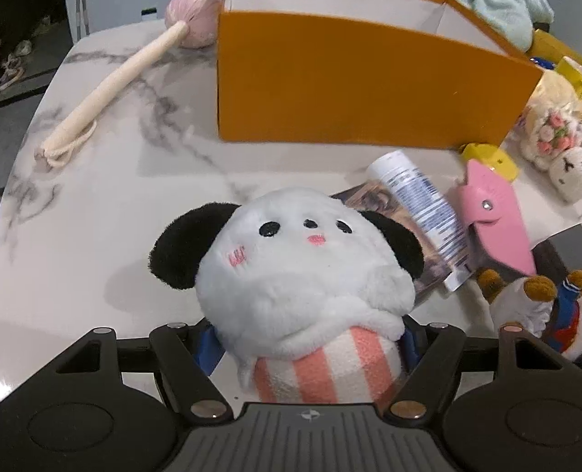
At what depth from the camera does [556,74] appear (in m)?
0.401

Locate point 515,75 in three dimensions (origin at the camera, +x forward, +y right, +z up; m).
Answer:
(0.232, 0.199, 0.144)

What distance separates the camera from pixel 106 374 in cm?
6.7

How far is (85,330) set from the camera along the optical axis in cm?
17.8

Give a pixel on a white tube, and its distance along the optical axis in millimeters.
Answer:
(424, 215), 231 millimeters

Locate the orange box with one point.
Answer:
(355,102)

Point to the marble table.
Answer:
(81, 220)

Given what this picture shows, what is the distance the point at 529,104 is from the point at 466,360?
432mm

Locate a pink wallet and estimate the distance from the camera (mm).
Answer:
(495, 224), 226 mm

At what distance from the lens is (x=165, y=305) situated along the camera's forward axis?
0.195 meters

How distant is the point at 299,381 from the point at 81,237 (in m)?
0.200

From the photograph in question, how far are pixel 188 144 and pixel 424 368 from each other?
0.850 ft

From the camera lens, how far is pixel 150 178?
0.250 metres

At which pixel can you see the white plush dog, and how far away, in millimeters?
[304, 283], 100 millimeters

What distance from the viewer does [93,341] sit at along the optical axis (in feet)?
0.271

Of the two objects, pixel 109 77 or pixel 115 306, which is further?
pixel 109 77

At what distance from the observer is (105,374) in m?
0.067

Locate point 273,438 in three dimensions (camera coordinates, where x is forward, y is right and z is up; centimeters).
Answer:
(5.1, -0.3, -3.5)

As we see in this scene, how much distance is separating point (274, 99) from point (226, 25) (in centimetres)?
7.2

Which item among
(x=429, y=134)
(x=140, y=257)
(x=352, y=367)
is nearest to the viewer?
(x=352, y=367)

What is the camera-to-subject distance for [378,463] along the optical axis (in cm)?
4.5

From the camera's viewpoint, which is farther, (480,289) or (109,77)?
(109,77)
